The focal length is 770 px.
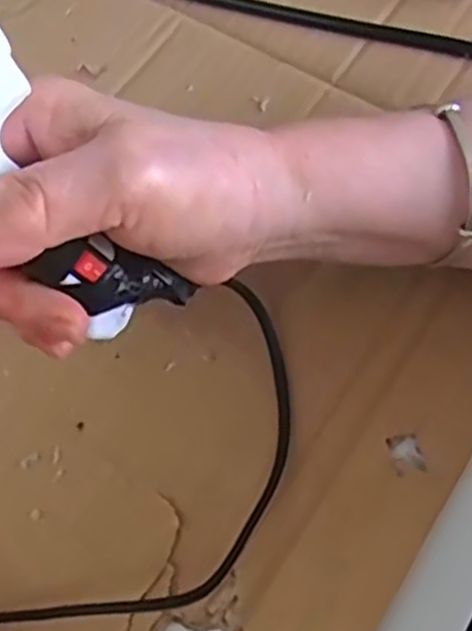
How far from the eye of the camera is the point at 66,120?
215 millimetres

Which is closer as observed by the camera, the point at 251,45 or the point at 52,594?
the point at 52,594

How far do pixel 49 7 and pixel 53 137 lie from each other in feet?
0.684

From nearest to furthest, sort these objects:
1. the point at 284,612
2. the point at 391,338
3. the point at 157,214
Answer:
the point at 157,214
the point at 284,612
the point at 391,338

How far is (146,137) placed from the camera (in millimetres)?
205

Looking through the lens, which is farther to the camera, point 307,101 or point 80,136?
point 307,101

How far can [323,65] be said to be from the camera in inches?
14.04

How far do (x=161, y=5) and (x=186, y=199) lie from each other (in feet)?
0.708

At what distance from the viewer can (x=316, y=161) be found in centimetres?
24.1

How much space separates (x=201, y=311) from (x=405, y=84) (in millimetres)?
148

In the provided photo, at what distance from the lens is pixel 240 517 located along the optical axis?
27.6 centimetres

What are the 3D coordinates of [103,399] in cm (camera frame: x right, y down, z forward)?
(-5.0, 3.1, 29.8)

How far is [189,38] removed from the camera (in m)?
0.373

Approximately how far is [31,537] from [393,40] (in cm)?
26.6

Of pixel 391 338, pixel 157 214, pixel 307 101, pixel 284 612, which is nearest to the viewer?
pixel 157 214

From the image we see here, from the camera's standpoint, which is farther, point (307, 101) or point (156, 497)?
point (307, 101)

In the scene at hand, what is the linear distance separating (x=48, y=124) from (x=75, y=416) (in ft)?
0.399

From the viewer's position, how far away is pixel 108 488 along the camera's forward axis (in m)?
0.283

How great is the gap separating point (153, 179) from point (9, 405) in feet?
0.447

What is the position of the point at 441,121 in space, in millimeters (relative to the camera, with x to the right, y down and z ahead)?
(69, -65, 255)

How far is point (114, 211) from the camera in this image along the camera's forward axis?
200 millimetres

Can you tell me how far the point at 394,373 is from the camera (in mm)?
291

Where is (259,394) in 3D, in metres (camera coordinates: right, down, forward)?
(0.009, 0.029, 0.290)
